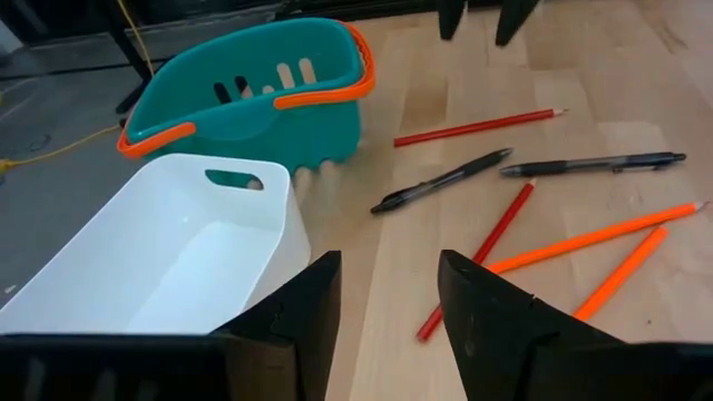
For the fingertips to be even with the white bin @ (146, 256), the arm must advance 16.1 centimetres.
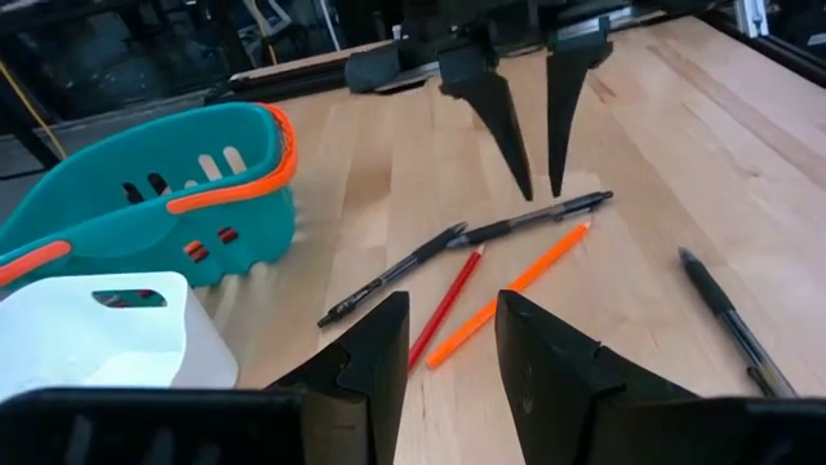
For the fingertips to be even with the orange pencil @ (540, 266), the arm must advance 18.2 centimetres.
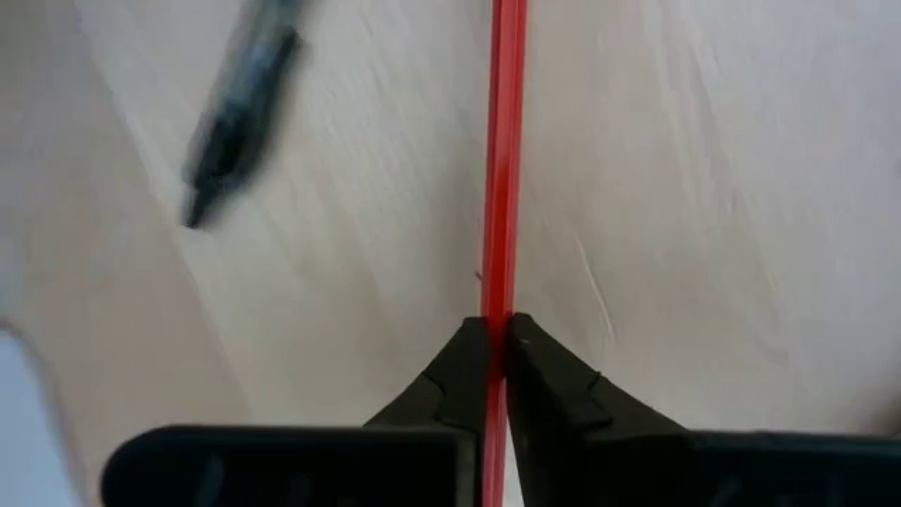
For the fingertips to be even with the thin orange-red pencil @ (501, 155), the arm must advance 1.8 centimetres.
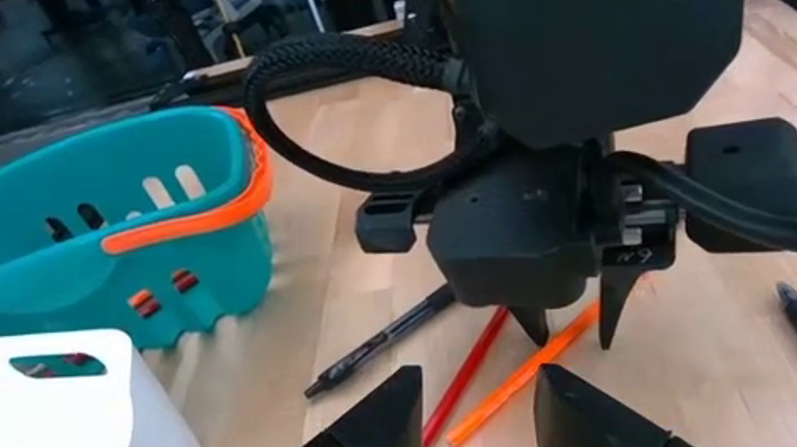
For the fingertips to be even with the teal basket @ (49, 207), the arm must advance 30.0 centimetres.
